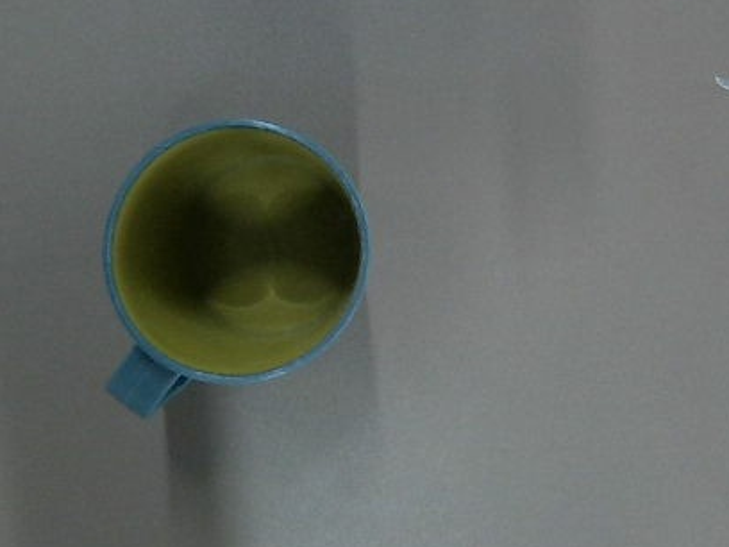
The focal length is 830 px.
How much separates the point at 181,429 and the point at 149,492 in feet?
0.101

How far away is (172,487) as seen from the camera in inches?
14.37

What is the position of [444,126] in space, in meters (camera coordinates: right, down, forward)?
(0.035, -0.065, 0.363)

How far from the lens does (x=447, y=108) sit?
1.192ft

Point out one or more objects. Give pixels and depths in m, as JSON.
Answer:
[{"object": "slate-blue cup", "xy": [238, 252], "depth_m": 0.362}]

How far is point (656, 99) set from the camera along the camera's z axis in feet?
1.200

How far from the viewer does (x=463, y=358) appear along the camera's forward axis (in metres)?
0.367

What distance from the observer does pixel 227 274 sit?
36.2cm

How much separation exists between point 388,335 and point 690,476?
154 millimetres

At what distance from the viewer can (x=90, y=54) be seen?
1.173ft

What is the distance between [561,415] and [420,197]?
11.7 cm

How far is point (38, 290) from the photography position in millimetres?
360

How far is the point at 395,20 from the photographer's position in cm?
36.1

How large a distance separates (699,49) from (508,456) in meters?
0.202

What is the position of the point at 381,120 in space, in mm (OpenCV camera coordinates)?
(8, -67, 363)
